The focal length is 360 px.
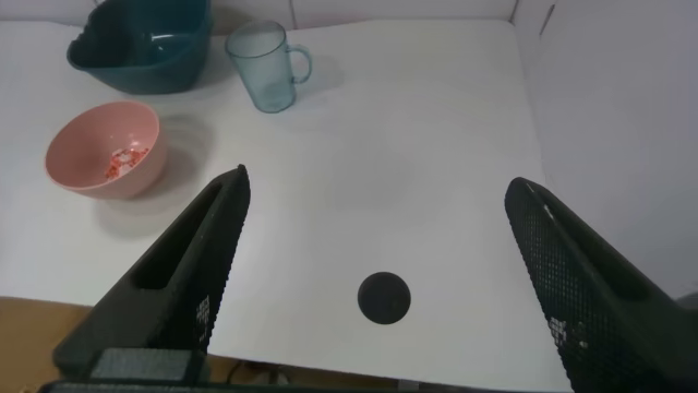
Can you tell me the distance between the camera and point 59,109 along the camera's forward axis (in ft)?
1.975

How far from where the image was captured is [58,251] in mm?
457

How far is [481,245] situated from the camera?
421mm

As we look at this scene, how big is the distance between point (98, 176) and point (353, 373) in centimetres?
43.8

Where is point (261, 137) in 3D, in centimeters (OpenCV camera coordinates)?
(-12.8, -9.5, 53.3)

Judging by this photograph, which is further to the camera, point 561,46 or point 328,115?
point 328,115

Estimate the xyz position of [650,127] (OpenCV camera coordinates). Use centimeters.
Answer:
(24.8, -6.0, 28.5)

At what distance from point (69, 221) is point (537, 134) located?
2.167 feet

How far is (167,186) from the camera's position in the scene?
0.499 m

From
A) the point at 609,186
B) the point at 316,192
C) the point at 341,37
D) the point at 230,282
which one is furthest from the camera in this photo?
the point at 341,37

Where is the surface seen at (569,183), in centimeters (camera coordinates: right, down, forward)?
(25.7, -1.9, 40.5)

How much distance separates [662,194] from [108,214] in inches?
23.88

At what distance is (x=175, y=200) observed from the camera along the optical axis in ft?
1.592

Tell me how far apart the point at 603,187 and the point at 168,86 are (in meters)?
0.613

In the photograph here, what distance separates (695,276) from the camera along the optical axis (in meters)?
0.237

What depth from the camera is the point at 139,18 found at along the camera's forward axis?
639 millimetres

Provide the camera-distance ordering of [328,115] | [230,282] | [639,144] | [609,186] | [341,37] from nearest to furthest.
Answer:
[639,144] → [609,186] → [230,282] → [328,115] → [341,37]

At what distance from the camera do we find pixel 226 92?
58.9cm

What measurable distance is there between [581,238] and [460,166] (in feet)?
1.319

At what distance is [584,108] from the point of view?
38.3 cm

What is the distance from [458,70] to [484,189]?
0.747ft

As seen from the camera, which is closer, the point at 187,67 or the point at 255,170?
the point at 255,170

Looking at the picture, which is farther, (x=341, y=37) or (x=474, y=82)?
(x=341, y=37)
